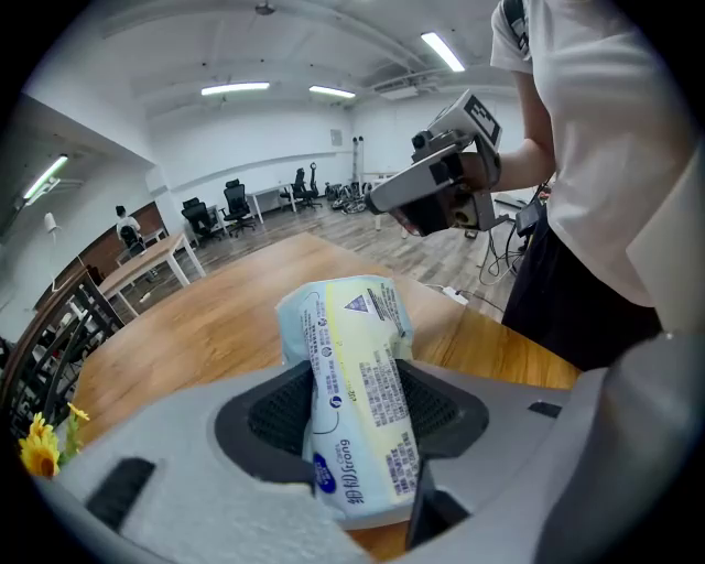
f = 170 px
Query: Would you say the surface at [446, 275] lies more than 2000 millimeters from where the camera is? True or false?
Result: False.
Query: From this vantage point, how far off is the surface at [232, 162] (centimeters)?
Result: 299.0 centimeters.
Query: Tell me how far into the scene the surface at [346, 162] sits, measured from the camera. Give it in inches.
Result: 204.7 inches.
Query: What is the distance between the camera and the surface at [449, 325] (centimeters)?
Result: 24.6 centimeters.
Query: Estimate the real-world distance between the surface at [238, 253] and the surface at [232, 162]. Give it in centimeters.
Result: 265.2 centimeters.
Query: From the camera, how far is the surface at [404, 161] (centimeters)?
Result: 411.4 centimeters.
